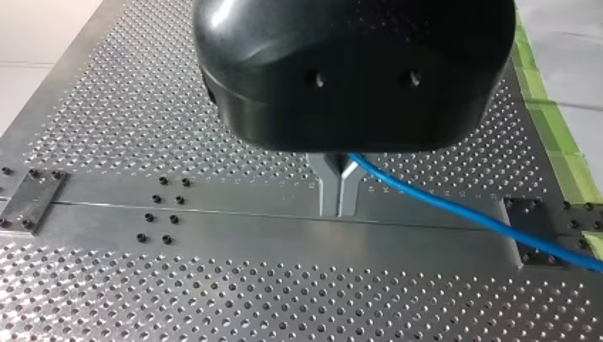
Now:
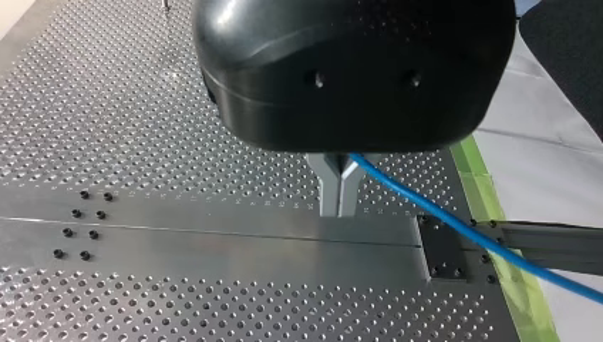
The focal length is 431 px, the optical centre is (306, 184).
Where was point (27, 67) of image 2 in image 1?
[103, 59]
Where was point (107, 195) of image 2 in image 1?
[185, 181]
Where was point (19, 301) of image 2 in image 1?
[107, 283]
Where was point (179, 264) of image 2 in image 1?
[257, 248]
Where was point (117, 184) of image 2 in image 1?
[193, 170]
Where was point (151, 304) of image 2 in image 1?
[232, 287]
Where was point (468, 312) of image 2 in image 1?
[567, 302]
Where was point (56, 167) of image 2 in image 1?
[134, 154]
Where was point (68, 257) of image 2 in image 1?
[151, 241]
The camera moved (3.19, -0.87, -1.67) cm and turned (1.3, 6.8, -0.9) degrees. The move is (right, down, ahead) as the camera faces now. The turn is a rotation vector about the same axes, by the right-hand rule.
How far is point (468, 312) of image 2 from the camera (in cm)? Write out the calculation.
In image 1: (567, 302)
Lens distortion: small
Corrected for the turn = (567, 302) rotated by (-1.3, -6.8, 0.9) degrees = (501, 309)
Shift in x = 501 - 468 = 33 px
Pixels from centre = 501 - 306 = 195 px
Depth = (focal length · move right - pixels from centre · move ahead) / shift = (431 · 3.19 - 195 · (-1.67)) / 33 = (1374.89 - (-325.65)) / 33 = 1700.54 / 33 = 51.5 cm
